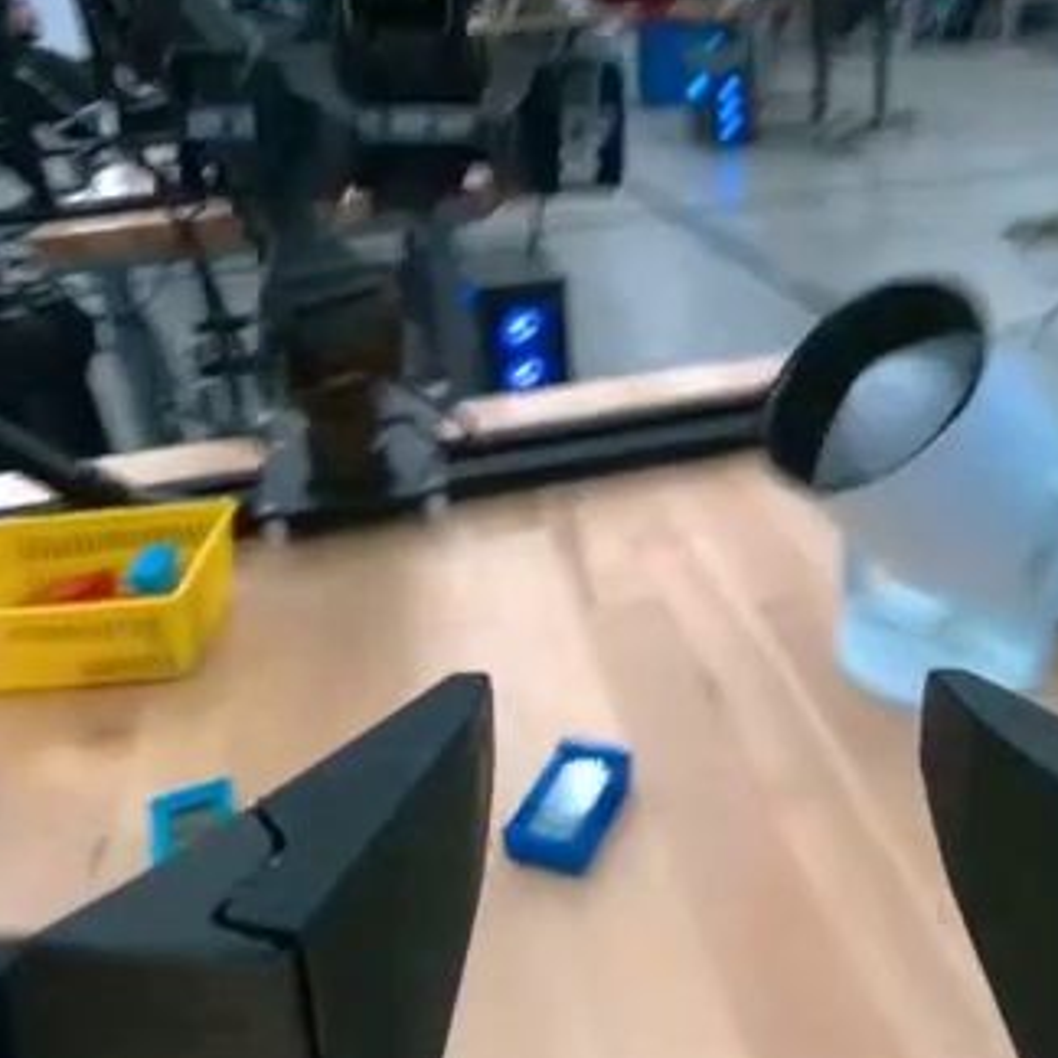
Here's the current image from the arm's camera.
Side to side, the width of the blue charger located at (563, 821) is about 0.037 meters.
The distance from the camera to the blue charger located at (563, 821) is 0.436 meters.
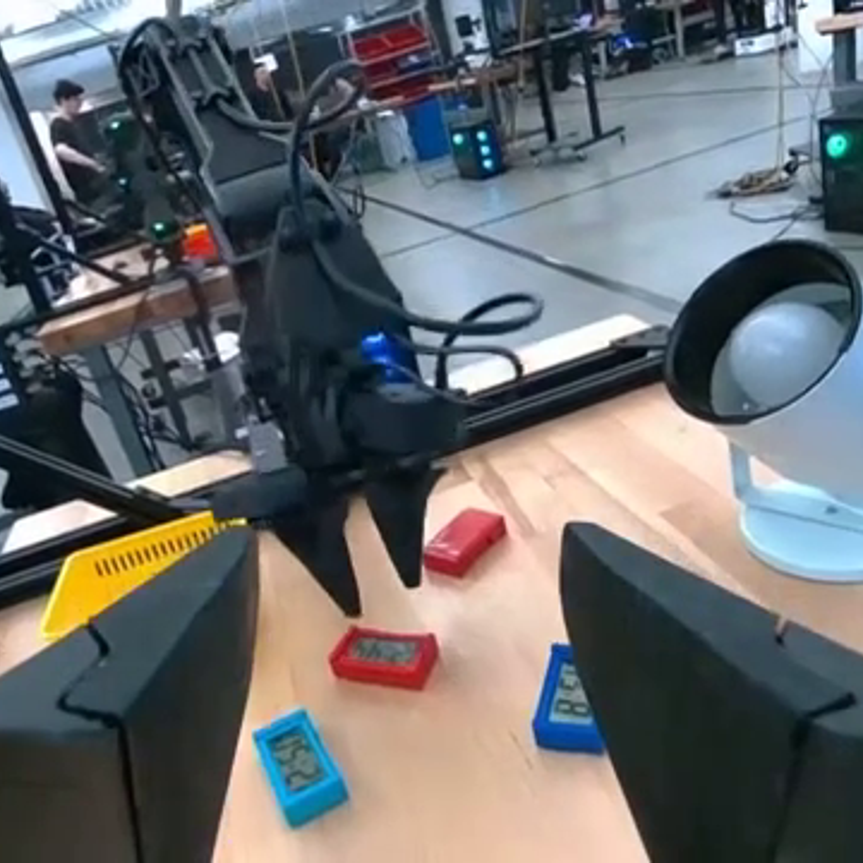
Side to side, the width of the clock located at (308, 782) is about 0.035 meters.
The distance from the camera to the clock located at (308, 782) is 0.413 meters.
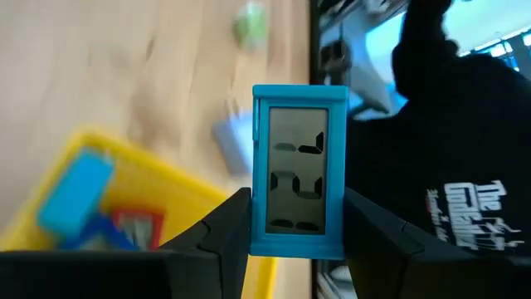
Side to side, the width of the small blue clock located at (299, 111) is about 0.033 meters.
The distance from the camera to the dark shirt located at (474, 136) is 0.394 meters.
